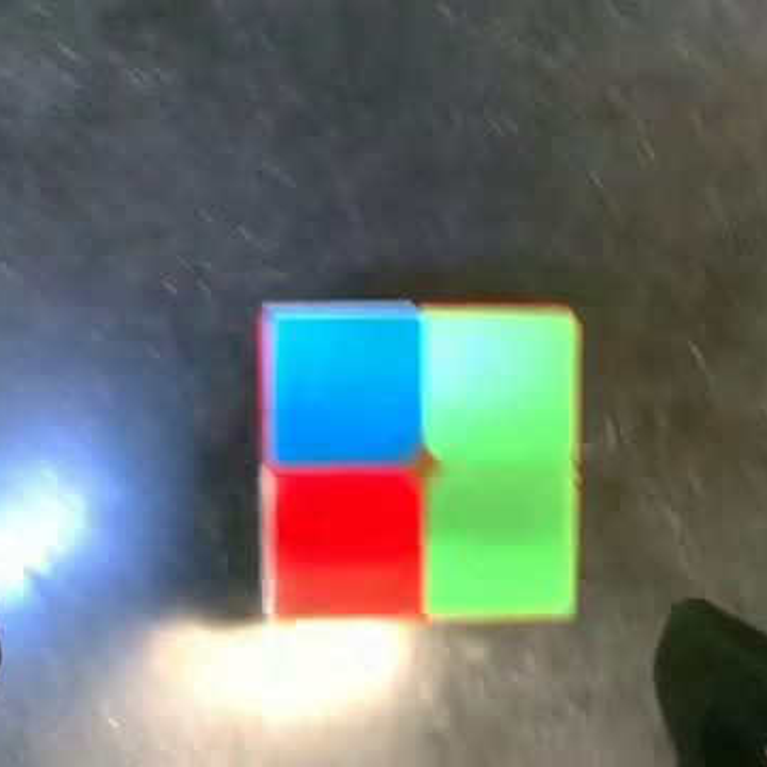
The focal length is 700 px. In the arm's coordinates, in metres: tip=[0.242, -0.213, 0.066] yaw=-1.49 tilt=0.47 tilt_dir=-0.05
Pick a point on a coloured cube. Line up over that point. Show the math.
Coloured cube: pixel (420, 461)
Spot straight below the gripper: (325, 586)
Error right in the image ≈ 0.015 m
Error up in the image ≈ 0.020 m
Image right, in the arm's axes = (cos(yaw), sin(yaw)) = (cos(-1.49), sin(-1.49)) = (0.081, -0.997)
Image up, in the arm's axes = (-sin(yaw), cos(yaw)) = (0.997, 0.081)
Move = error right × image right + error up × image up = 0.015 × (0.081, -0.997) + 0.020 × (0.997, 0.081) = (0.021, -0.013) m
Target = tip + move = (0.242, -0.213) + (0.021, -0.013) = (0.263, -0.226) m
Length of the move = √(0.021² + (-0.013)²) = 0.025 m
Lined up before the move (within 0.02 m)? 0.025 ≥ 0.02, so no
